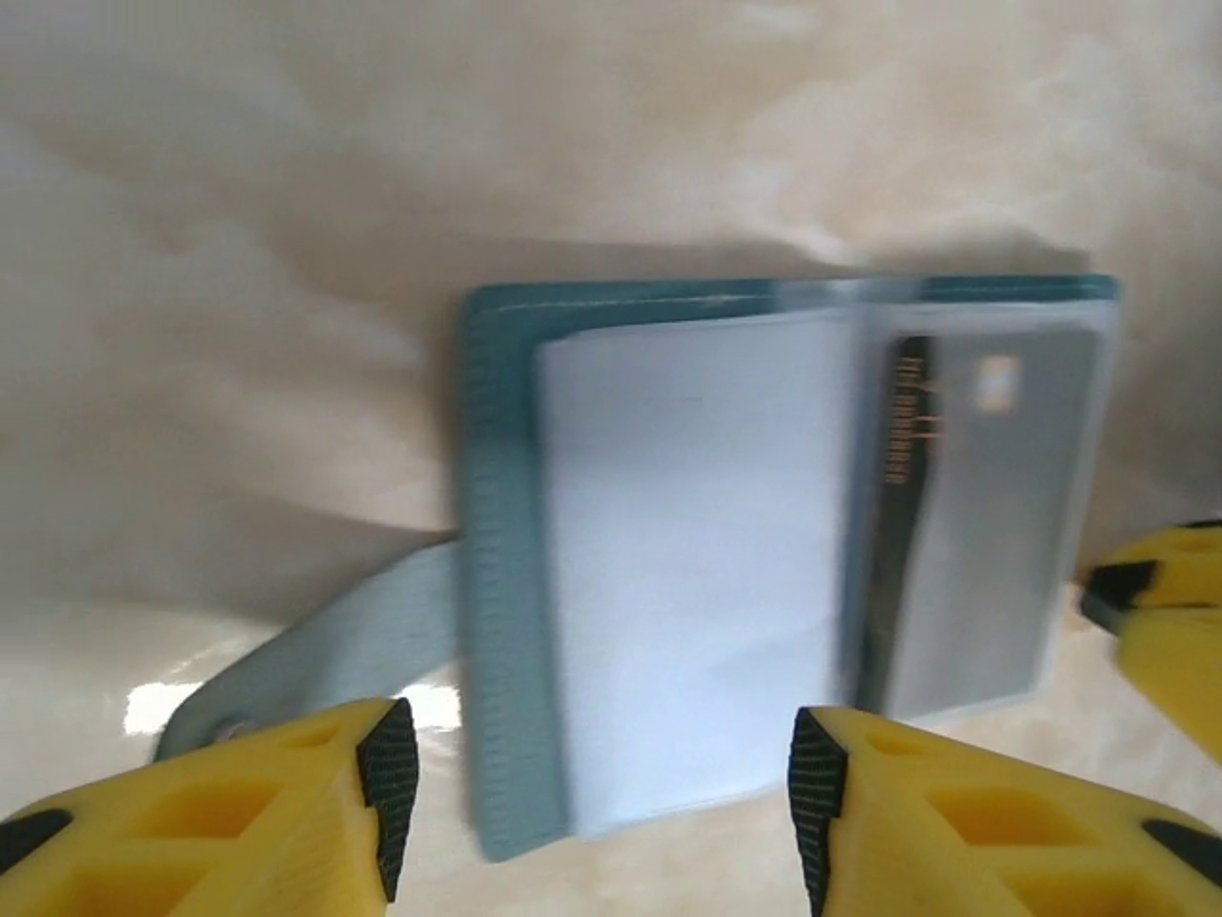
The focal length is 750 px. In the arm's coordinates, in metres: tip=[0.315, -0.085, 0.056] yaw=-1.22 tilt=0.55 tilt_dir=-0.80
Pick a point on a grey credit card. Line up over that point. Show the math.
Grey credit card: at (984, 518)
Where the gripper would land: (501, 628)
Gap right in the image ≈ 0.106 m
Gap up in the image ≈ 0.007 m
Image right, in the arm's axes = (cos(yaw), sin(yaw)) = (cos(-1.22), sin(-1.22)) = (0.344, -0.939)
Image up, in the arm's axes = (-sin(yaw), cos(yaw)) = (0.939, 0.344)
Move = gap right * image right + gap up * image up = 0.106 * (0.344, -0.939) + 0.007 * (0.939, 0.344) = (0.043, -0.097) m
Goal = tip + move = (0.315, -0.085) + (0.043, -0.097) = (0.358, -0.182) m
Distance to move = sqrt(0.043^2 + (-0.097)^2) = 0.106 m
Lined up before the move (within 0.02 m)? 0.106 >= 0.02, so no
